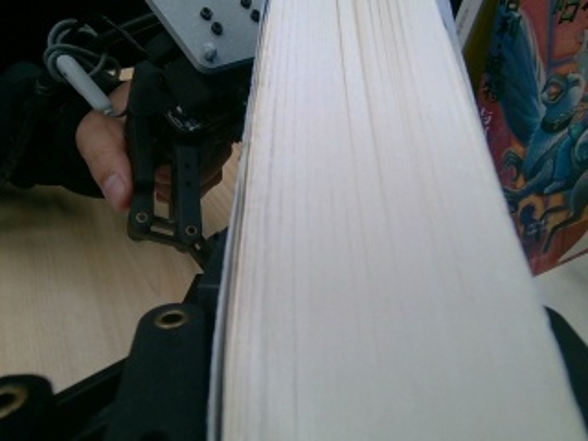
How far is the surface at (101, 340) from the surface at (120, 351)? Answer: approx 1.6 cm
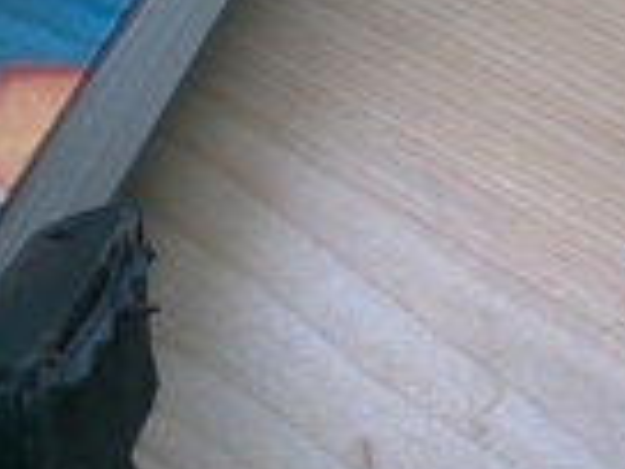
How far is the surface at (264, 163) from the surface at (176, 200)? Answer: approx 1.7 cm
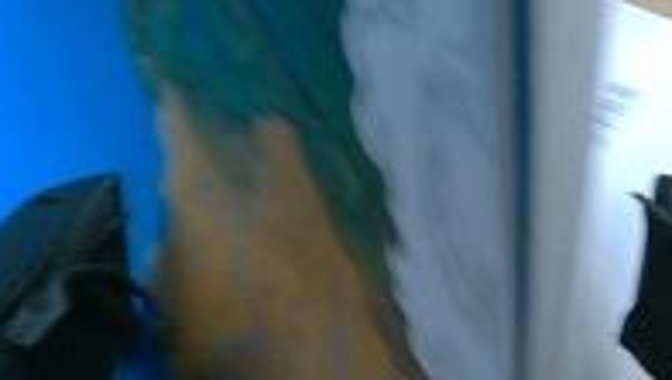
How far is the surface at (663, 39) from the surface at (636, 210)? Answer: approx 4.4 cm
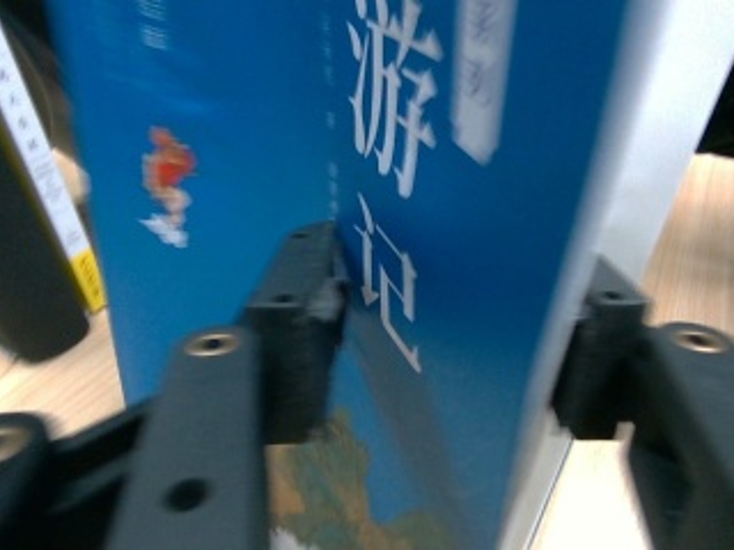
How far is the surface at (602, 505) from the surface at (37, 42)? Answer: approx 35.1 cm
